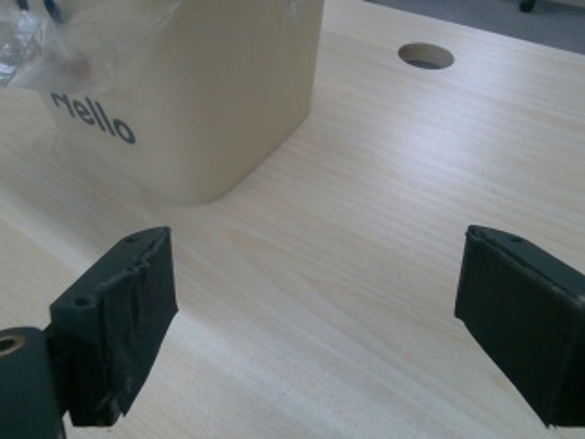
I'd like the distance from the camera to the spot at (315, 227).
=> It's roughly 22.8 centimetres from the lens.
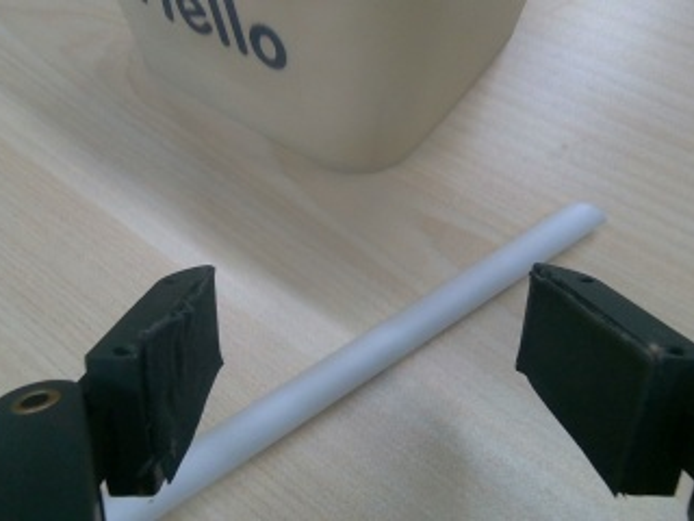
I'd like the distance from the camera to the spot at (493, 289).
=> It's roughly 16.0 centimetres from the lens.
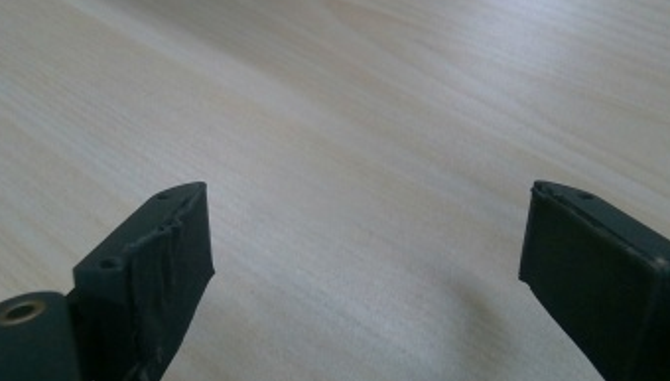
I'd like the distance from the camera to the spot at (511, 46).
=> It's roughly 17.3 centimetres from the lens.
